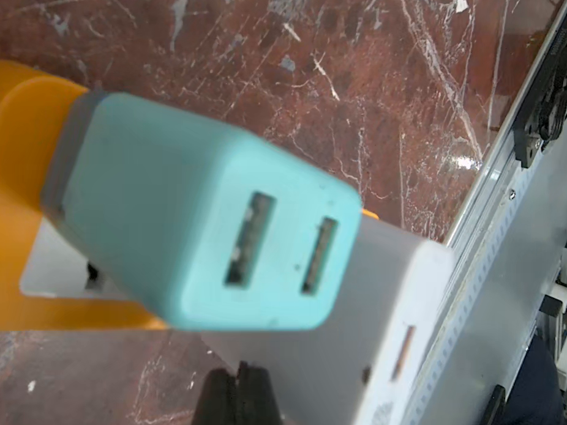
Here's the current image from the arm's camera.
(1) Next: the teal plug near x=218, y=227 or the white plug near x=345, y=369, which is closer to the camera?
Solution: teal plug
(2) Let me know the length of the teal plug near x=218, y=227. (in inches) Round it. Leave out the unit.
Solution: 2
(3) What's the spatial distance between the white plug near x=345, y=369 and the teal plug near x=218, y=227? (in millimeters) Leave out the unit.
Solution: 55
